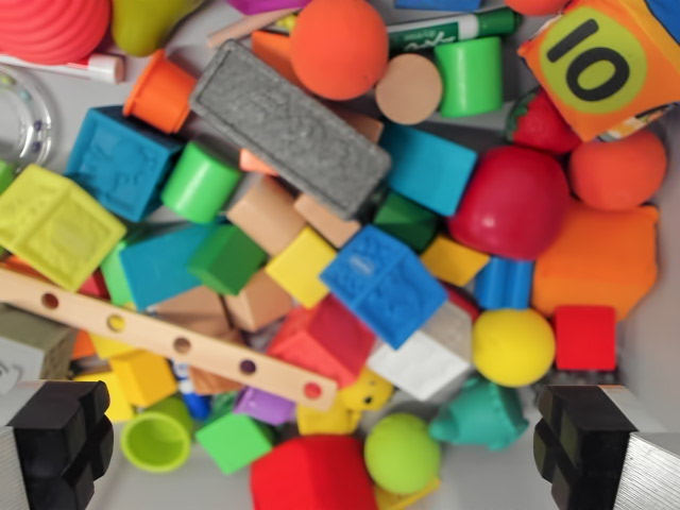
Q: Is an orange ball visible? Write 1 for yes and 0 for no.
A: 1
Q: Please report the distance between the lens and the spot at 389,248. [mm] A rough figure will do.
A: 357mm
Q: If I'm looking through this camera, how far away is the lime green ball at pixel 402,452? [mm] A rough figure will do. Not visible? Then just say missing.
A: 435mm
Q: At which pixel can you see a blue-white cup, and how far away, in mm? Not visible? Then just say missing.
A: missing
Q: Roughly how far is the yellow ball at pixel 513,346 from the spot at 485,264 in the actual scene? [mm] A rough figure will do. Not visible? Then just say missing.
A: 66mm
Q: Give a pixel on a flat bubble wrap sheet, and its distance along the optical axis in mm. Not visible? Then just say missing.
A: missing
Q: Camera-to-spot at 236,107 range? [mm] A rough figure will do.
A: 343mm
Q: Quick one: depth of the green cube at pixel 234,438? [mm] A rough figure will do. Not visible? Then just say missing.
A: 446mm
